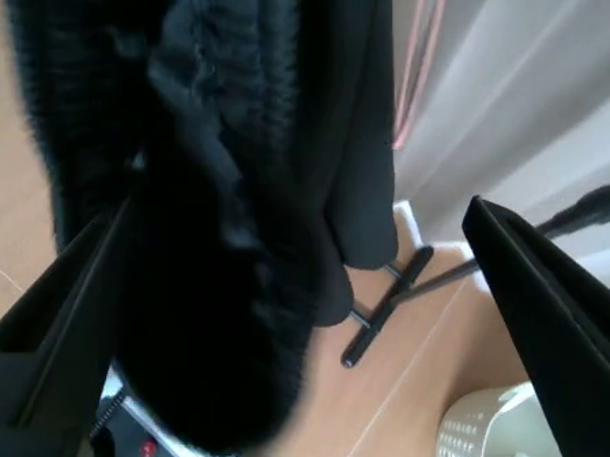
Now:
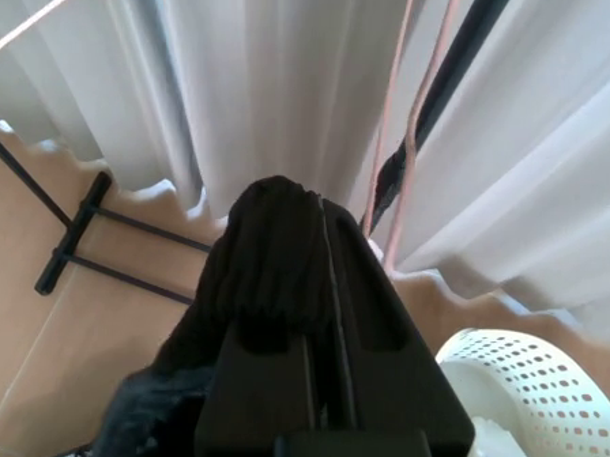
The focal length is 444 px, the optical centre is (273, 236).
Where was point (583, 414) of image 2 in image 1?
out of view
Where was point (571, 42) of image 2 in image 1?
out of view
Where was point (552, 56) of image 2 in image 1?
out of view
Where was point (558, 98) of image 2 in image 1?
out of view
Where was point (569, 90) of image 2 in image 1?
out of view
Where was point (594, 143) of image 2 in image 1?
out of view
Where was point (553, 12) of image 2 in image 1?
out of view
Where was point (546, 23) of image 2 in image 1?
out of view
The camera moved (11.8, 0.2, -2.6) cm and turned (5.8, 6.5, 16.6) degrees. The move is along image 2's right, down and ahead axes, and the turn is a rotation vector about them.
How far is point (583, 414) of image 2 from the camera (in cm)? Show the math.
Same point in image 1: out of view, so can't triangulate
Depth by eye: about 94.3 cm
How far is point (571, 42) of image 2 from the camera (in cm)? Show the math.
Same point in image 1: out of view, so can't triangulate
Depth by eye: about 52.2 cm
